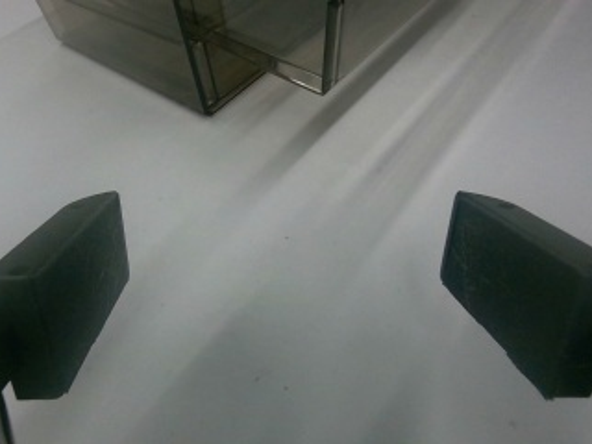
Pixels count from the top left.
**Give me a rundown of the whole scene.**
Two dark gripper fingers are spread apart over a pale, mostly bare surface. At the top is a smoky, see-through box-like container, partly out of frame. Soft shadows run diagonally across the surface.

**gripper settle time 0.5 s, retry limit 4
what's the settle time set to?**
0.5 s

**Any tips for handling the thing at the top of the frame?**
Grip it lightly, avoid scratching it.

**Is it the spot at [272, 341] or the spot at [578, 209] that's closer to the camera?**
the spot at [272, 341]

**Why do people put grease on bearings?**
It cuts friction and wear between the moving parts.

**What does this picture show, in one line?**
An open gripper with dark fingers above a whitish surface, with a tinted clear container at the top edge.

